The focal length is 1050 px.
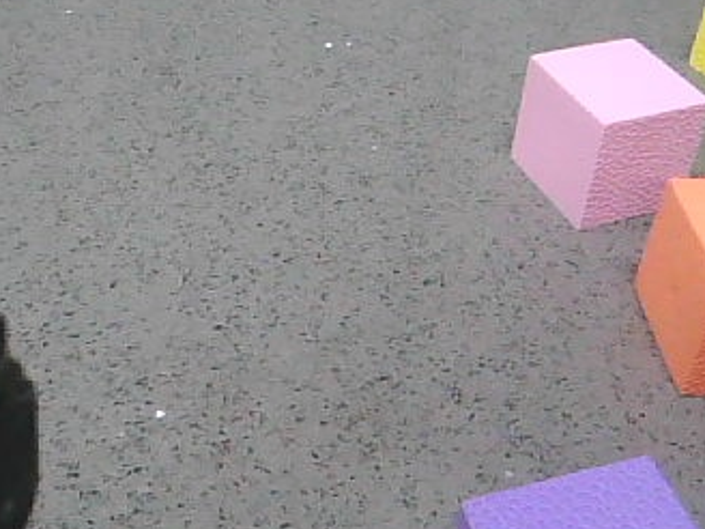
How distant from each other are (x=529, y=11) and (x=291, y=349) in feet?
1.077

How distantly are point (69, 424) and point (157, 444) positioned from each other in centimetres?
3.2

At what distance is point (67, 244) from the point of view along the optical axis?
450mm

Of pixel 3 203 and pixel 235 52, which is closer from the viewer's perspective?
pixel 3 203

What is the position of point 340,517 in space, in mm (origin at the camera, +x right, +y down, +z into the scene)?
(-4, 82, 357)

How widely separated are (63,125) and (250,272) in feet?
0.453

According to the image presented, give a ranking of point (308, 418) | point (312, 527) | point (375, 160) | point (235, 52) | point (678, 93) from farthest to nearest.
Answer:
point (235, 52), point (375, 160), point (678, 93), point (308, 418), point (312, 527)

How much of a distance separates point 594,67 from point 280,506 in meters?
0.246

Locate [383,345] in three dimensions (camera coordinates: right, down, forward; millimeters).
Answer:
(12, 31, 418)

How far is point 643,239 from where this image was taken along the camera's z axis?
0.478m

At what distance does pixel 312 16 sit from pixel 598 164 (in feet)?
0.767

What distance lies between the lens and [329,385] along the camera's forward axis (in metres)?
0.399

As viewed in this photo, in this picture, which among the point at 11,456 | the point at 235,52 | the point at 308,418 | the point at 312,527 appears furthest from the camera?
the point at 235,52

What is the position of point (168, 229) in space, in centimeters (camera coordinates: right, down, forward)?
(-7.9, -1.6, 46.1)

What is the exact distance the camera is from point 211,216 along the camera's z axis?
0.470 m

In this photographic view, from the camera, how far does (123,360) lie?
40.3cm

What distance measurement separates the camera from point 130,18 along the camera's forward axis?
0.599 meters

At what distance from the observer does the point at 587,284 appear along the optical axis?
1.481ft

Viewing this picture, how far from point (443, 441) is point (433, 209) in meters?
0.135

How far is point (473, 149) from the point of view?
0.524 m

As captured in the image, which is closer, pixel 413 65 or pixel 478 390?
pixel 478 390

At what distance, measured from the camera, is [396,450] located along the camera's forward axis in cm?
37.9

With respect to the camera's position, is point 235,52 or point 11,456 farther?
point 235,52
